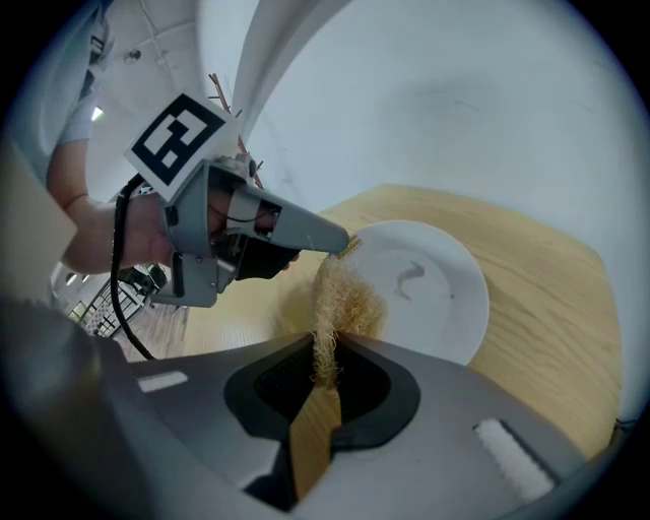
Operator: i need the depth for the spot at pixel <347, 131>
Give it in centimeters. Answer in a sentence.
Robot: The camera sees the spot at pixel <347, 131> at a depth of 42.9 centimeters.
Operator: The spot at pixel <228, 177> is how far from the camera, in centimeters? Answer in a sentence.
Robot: The range from the camera to the spot at pixel <228, 177> is 8.2 centimeters.
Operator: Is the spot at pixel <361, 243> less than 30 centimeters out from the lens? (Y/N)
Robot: Y.
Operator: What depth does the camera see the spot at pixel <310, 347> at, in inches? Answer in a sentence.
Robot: Seen from the camera, the spot at pixel <310, 347> lies at a depth of 3.6 inches.
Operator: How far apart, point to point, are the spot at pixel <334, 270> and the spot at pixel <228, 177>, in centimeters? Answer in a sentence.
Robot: The distance of the spot at pixel <334, 270> from the spot at pixel <228, 177> is about 10.0 centimeters.
